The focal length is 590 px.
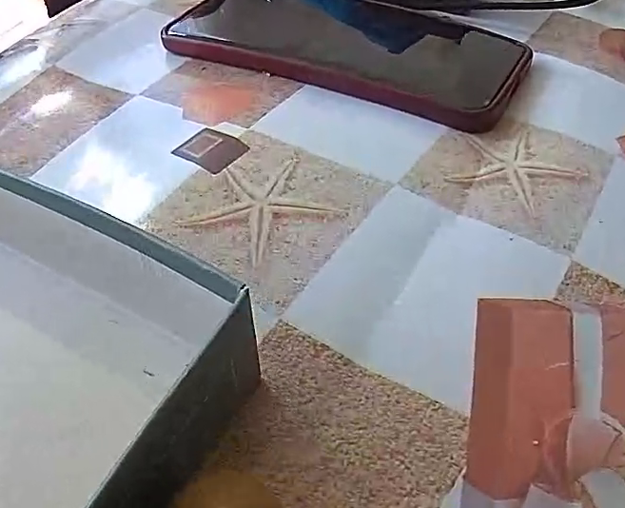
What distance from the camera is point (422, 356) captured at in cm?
14.8

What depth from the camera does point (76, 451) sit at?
13.1 cm

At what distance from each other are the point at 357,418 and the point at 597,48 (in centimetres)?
24.0

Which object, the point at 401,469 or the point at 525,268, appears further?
the point at 525,268

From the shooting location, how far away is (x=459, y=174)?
0.197 m

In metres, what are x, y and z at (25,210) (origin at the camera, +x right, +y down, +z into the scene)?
(-0.084, -0.016, 0.160)

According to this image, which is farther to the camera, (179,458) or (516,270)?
(516,270)

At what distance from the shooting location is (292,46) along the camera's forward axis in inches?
9.67

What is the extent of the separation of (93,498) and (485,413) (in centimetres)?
9.3

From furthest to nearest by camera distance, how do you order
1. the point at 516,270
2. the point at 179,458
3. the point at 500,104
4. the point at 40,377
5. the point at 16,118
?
the point at 16,118, the point at 500,104, the point at 516,270, the point at 40,377, the point at 179,458

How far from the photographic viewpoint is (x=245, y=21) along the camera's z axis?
0.264 metres

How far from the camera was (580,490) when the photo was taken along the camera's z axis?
4.77 inches

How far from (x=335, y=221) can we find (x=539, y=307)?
67 millimetres

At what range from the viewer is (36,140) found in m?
0.227

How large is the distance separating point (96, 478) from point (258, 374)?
4.8 cm

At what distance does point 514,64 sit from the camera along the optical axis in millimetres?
236

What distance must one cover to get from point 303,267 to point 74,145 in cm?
11.8

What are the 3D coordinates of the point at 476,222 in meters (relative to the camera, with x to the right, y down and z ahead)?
(0.051, -0.011, 0.181)

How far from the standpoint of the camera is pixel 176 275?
135 millimetres

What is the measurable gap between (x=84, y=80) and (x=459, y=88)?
0.547 feet

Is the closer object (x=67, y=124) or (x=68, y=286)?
(x=68, y=286)

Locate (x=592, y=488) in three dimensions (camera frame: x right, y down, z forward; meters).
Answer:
(0.068, 0.053, 0.121)

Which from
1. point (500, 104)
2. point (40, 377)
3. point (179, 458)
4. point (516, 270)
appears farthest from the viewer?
point (500, 104)
